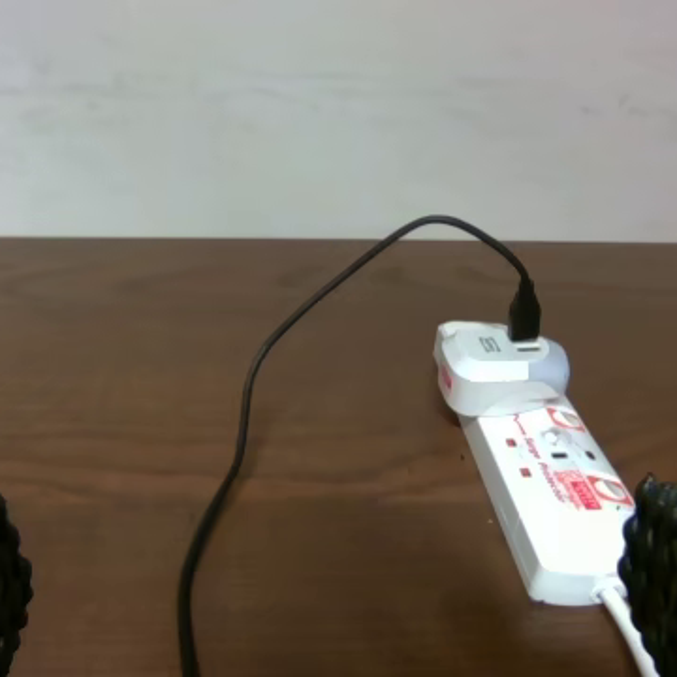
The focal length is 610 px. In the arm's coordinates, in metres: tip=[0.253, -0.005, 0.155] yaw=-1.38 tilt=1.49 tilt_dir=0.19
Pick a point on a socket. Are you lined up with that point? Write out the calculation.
Socket: at (555, 493)
Spot straight below the gripper: below the image
Gap right in the image ~ 0.120 m
Gap up in the image ~ 0.158 m
Image right, in the arm's axes = (cos(yaw), sin(yaw)) = (cos(-1.38), sin(-1.38)) = (0.190, -0.982)
Image up, in the arm's axes = (-sin(yaw), cos(yaw)) = (0.982, 0.190)
Move = gap right * image right + gap up * image up = 0.120 * (0.190, -0.982) + 0.158 * (0.982, 0.190) = (0.178, -0.088) m
New position = tip + move = (0.253, -0.005) + (0.178, -0.088) = (0.431, -0.093) m
Distance to move = sqrt(0.178**2 + (-0.088)**2) = 0.199 m
Lined up (within 0.02 m)? 0.199 >= 0.02, so no
